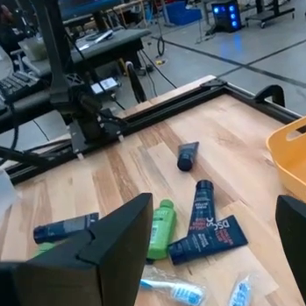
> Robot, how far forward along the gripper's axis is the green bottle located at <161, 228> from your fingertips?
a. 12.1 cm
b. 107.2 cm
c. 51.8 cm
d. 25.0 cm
d
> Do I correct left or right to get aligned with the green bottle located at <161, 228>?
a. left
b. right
a
